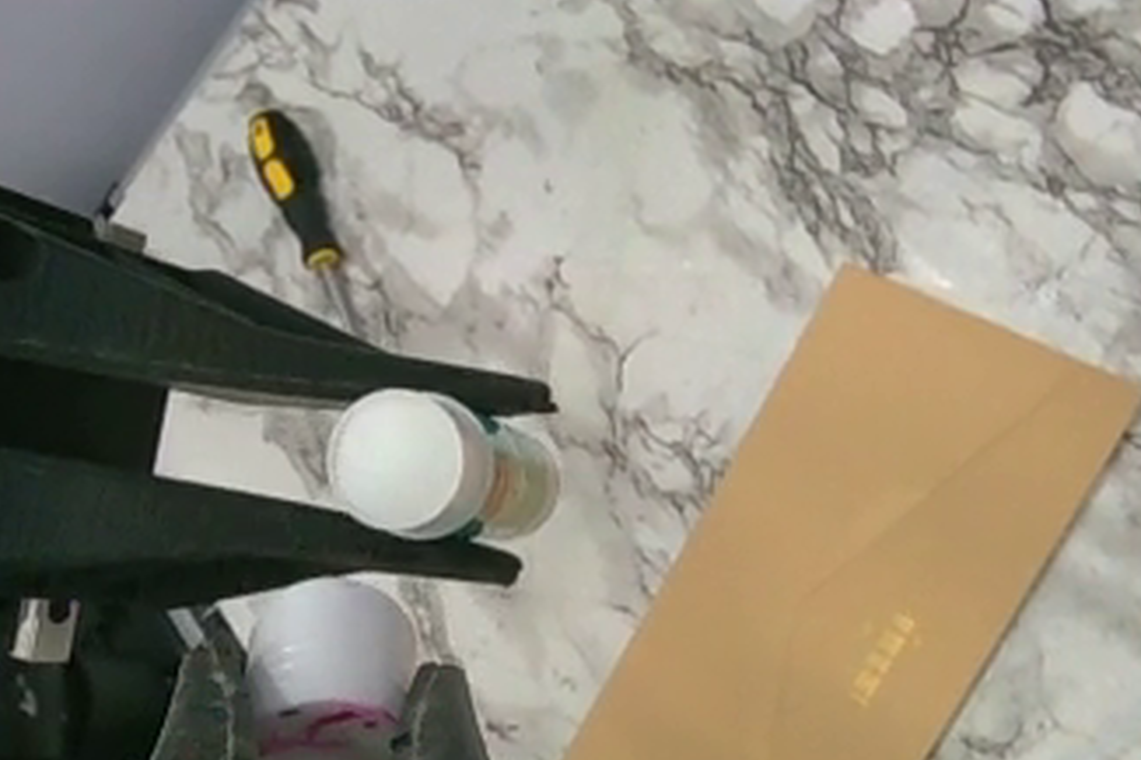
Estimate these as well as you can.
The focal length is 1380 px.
- the white cap @ [407, 457] width across: 21 millimeters
- proximity winner the white cap @ [407, 457] vs the yellow-black screwdriver @ [281, 152]: the white cap
- the envelope @ [929, 446] z distance from camera: 447 millimeters
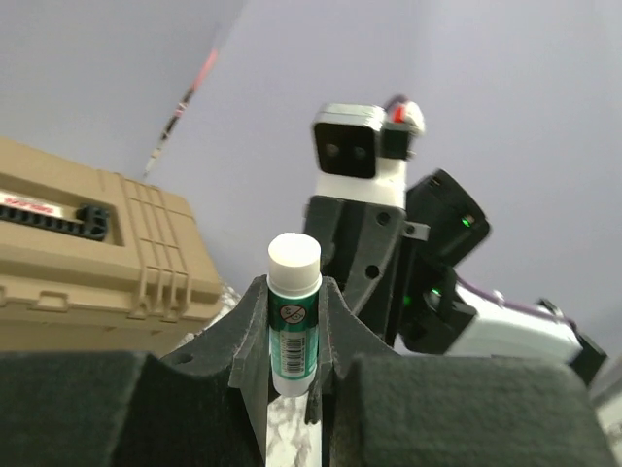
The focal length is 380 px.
- the glue stick @ [294, 276] z distance from camera: 123 millimeters
